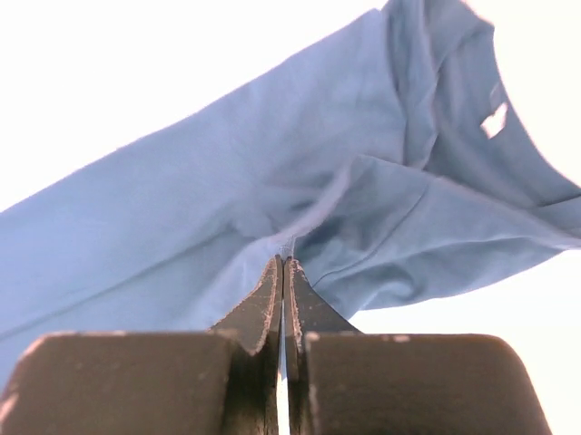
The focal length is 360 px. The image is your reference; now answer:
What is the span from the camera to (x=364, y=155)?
0.29m

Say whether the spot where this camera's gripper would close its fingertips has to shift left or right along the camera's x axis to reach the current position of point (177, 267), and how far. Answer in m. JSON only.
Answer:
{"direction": "left", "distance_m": 0.103}

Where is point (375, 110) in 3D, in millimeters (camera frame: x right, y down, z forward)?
(75, -93, 305)

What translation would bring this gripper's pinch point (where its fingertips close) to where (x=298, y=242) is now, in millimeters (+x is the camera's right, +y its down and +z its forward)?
(10, -1, 140)

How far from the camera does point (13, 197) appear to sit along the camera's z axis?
1.302 feet

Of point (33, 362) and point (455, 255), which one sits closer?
point (33, 362)

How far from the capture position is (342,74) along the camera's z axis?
31.7 cm

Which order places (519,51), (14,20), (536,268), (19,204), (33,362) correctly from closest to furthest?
(33,362)
(536,268)
(519,51)
(19,204)
(14,20)

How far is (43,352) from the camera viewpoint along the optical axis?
33 mm

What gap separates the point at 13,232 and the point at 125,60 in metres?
0.23

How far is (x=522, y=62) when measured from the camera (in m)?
0.28

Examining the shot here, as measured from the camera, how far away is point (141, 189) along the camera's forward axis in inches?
13.95

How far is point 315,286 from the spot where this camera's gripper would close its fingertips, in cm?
14.1

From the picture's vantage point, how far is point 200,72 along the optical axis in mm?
355

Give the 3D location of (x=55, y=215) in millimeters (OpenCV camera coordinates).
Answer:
(-250, -3, 378)

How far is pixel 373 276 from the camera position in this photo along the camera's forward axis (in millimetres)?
277

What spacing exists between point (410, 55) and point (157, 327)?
33.4 centimetres

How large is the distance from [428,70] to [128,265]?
1.074 ft

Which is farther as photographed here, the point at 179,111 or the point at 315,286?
the point at 179,111

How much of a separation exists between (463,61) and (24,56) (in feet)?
1.59

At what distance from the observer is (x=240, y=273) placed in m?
0.31

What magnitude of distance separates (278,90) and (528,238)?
241 mm

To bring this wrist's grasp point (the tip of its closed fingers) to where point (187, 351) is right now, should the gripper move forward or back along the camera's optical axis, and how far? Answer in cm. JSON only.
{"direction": "back", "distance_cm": 11.6}

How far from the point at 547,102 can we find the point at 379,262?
18.1cm

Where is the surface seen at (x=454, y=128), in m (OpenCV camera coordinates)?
(0.135, -0.073, 0.287)

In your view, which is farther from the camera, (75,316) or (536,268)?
(75,316)

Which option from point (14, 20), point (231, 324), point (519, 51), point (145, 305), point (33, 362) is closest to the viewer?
point (33, 362)
